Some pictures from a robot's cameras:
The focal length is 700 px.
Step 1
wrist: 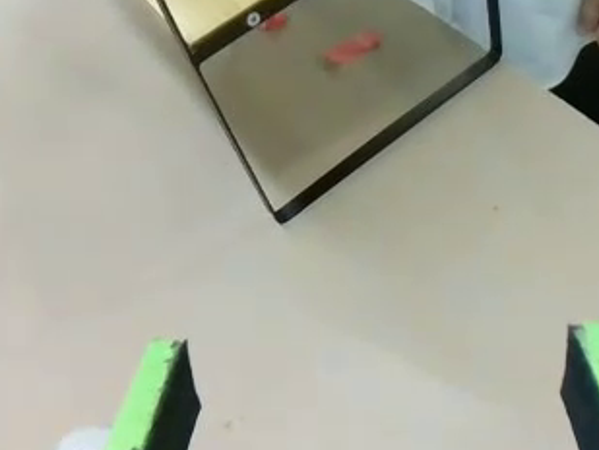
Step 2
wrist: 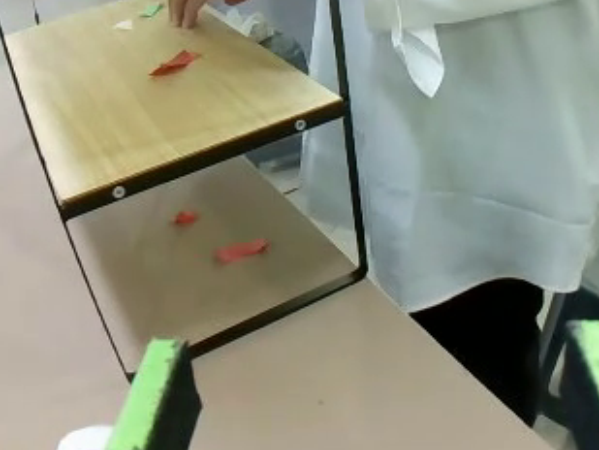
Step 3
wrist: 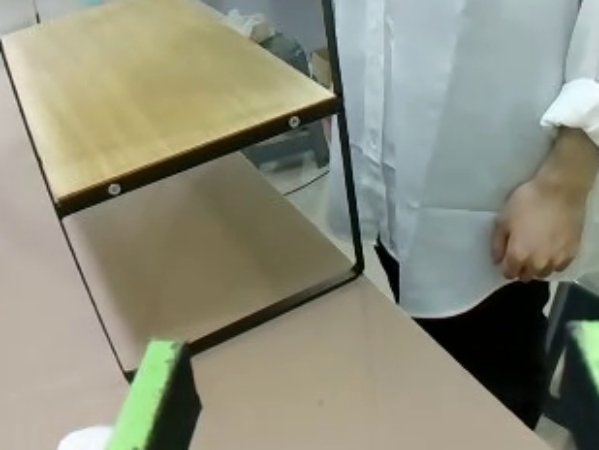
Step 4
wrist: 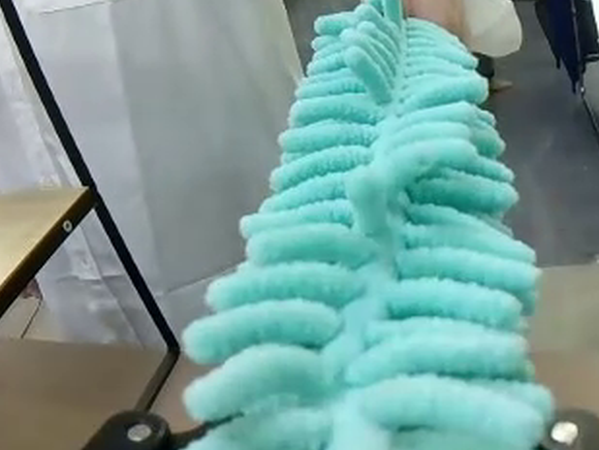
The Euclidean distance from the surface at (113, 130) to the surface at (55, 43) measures 9.8 centimeters.
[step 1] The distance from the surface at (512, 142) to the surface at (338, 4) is 21.1 centimeters.
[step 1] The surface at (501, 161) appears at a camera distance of 44.6 centimeters.
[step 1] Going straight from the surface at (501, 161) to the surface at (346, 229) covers 11.2 centimeters.
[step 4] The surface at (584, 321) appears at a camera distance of 149.8 centimeters.
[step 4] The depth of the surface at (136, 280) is 50.9 centimeters.
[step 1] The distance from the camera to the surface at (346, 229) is 44.9 centimeters.
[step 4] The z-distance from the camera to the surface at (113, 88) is 61.4 centimeters.
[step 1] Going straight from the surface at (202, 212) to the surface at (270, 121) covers 8.8 centimeters.
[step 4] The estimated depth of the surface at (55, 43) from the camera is 59.7 centimeters.
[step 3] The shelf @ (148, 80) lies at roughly 54.2 centimeters from the camera.
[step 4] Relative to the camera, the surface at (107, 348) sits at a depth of 58.0 centimeters.
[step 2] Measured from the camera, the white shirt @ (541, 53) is 49.8 centimeters away.
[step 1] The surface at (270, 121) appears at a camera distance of 51.9 centimeters.
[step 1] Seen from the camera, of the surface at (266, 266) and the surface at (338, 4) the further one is the surface at (338, 4).
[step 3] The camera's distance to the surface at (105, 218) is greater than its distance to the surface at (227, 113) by 21.3 centimeters.
